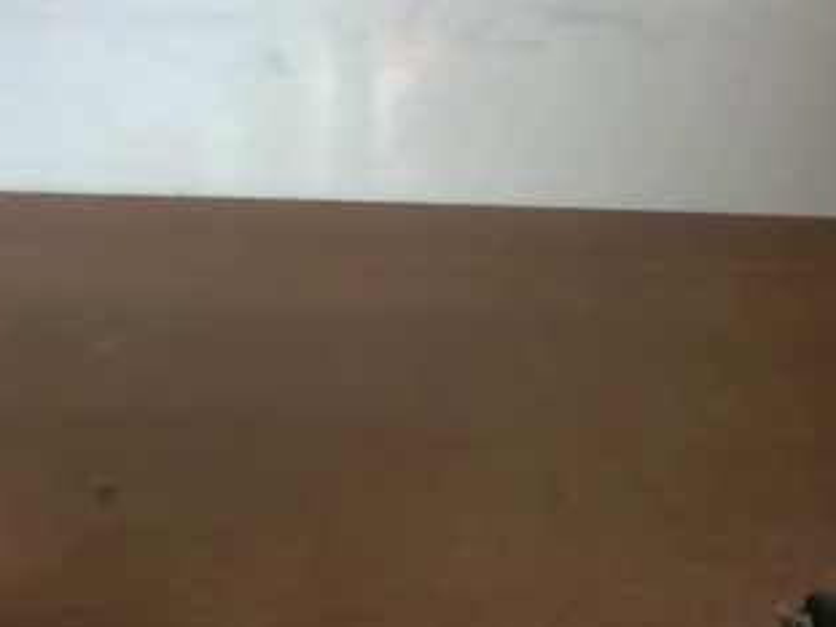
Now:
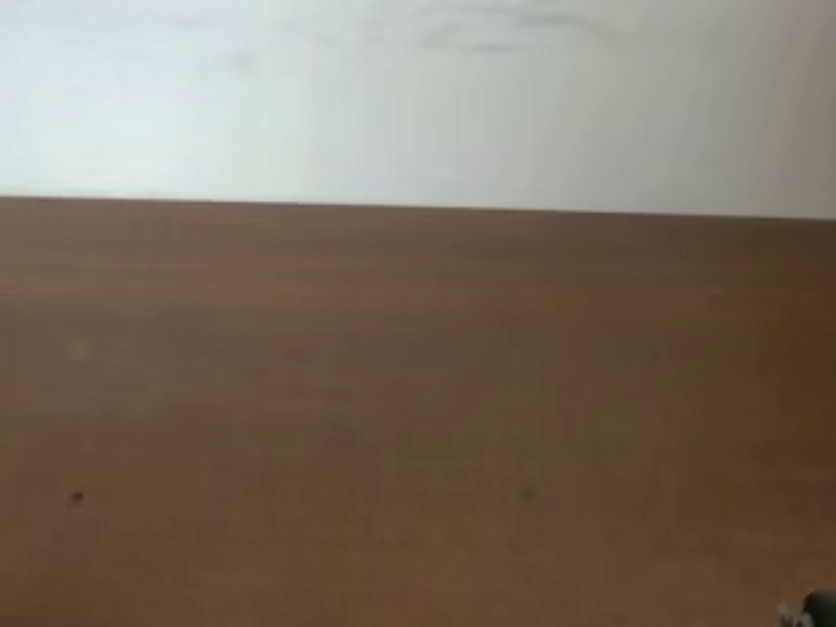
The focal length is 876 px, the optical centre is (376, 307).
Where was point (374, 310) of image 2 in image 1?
[401, 307]
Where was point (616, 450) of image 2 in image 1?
[646, 450]
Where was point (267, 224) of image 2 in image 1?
[293, 221]
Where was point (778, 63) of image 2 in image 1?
[811, 60]
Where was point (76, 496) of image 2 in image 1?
[104, 490]
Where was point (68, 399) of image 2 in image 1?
[96, 393]
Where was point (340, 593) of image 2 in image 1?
[367, 590]
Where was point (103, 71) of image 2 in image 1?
[131, 67]
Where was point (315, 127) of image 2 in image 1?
[342, 124]
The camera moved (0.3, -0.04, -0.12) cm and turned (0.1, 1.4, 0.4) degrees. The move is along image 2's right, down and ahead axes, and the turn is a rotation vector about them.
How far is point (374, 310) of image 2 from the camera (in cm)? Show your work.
Match in image 1: (401, 307)
Lens distortion: small
Corrected for the turn = (401, 307) rotated by (-0.1, -1.4, -0.4) degrees = (380, 308)
Disparity in x = 380 - 374 = 6 px, too small to triangulate
Depth ≈ 49.5 cm
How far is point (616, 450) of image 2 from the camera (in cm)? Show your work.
Match in image 1: (646, 450)
Lens distortion: small
Corrected for the turn = (646, 450) rotated by (-0.1, -1.4, -0.4) degrees = (624, 449)
Disparity in x = 624 - 616 = 8 px, too small to triangulate
Depth ≈ 39.4 cm
